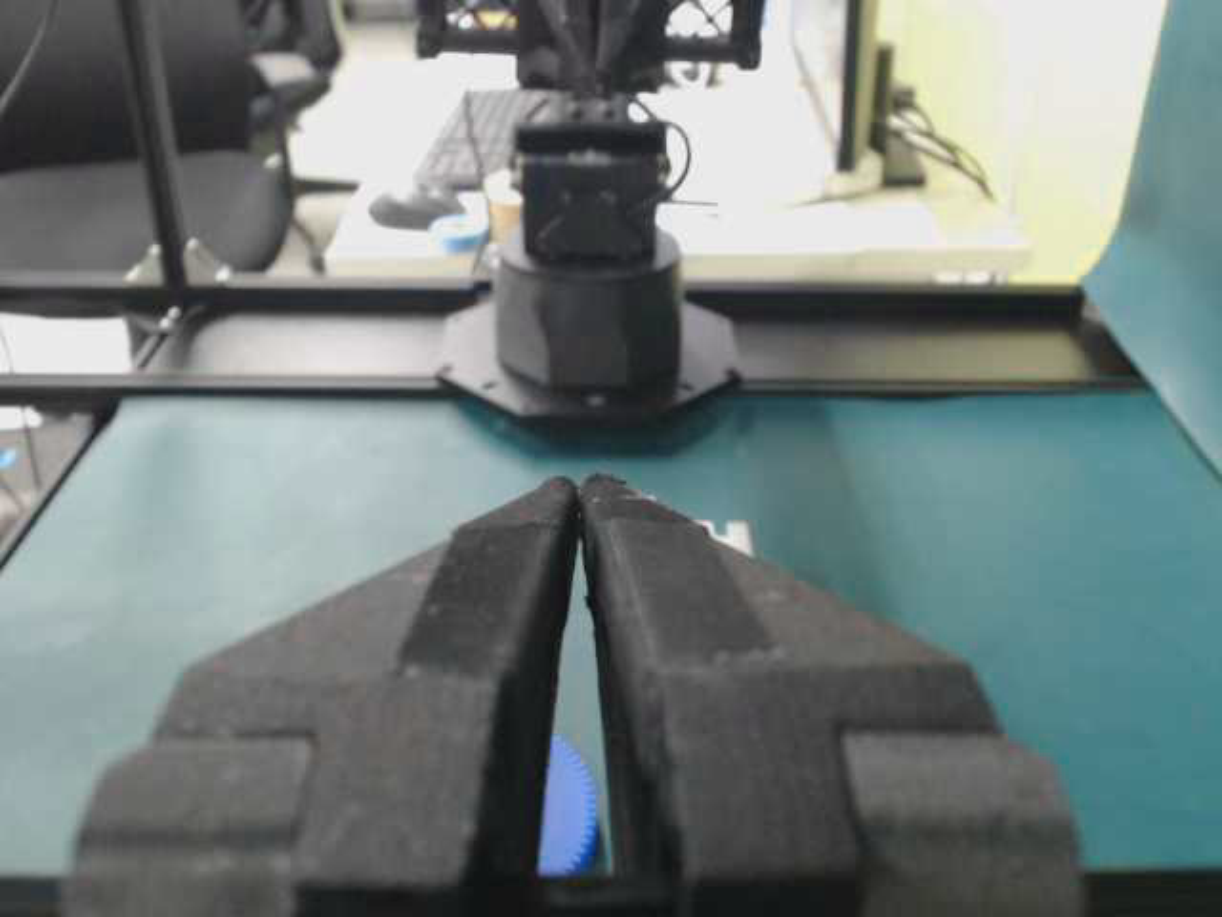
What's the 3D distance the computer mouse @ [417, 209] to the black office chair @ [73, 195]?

0.983 m

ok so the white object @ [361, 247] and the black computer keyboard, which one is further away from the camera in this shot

the black computer keyboard

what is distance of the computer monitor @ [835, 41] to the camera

1.284 m

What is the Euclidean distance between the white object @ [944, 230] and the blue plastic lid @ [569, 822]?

0.826 m

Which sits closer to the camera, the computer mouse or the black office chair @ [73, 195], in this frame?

the computer mouse

